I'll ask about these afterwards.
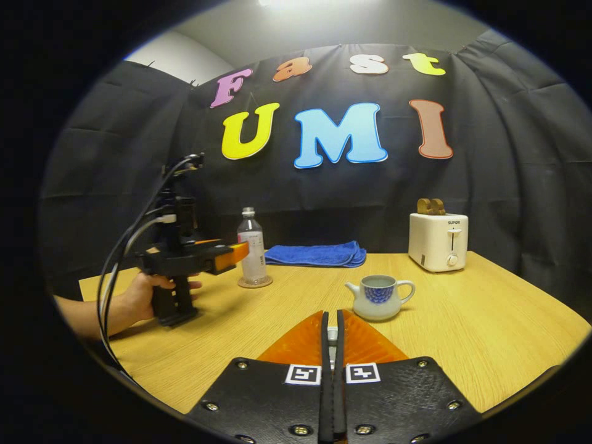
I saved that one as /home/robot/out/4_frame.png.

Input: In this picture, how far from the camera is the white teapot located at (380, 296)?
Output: 24.0 centimetres
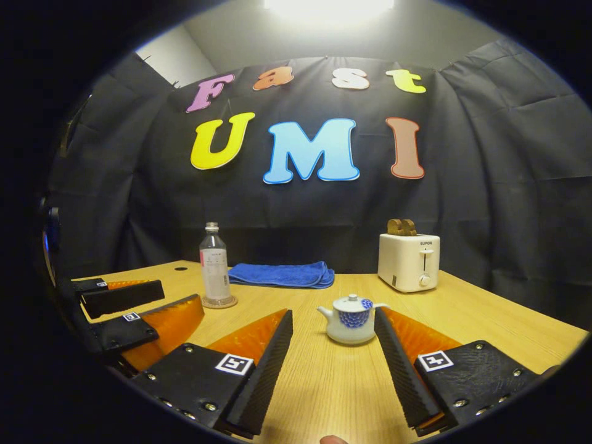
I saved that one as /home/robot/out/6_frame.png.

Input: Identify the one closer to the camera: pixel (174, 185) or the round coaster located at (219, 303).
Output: The round coaster located at (219, 303)
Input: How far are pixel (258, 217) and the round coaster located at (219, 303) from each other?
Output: 38.1 centimetres
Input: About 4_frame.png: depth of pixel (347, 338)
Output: 9.6 centimetres
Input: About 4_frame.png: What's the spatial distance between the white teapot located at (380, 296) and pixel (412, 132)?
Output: 65.2 centimetres
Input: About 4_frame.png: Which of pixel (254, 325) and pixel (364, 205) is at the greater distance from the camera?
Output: Pixel (364, 205)
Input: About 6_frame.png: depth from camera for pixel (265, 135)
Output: 69.7 centimetres
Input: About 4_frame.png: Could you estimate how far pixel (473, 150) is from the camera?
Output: 46.7 centimetres
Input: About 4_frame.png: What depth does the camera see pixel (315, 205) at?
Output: 69.3 centimetres
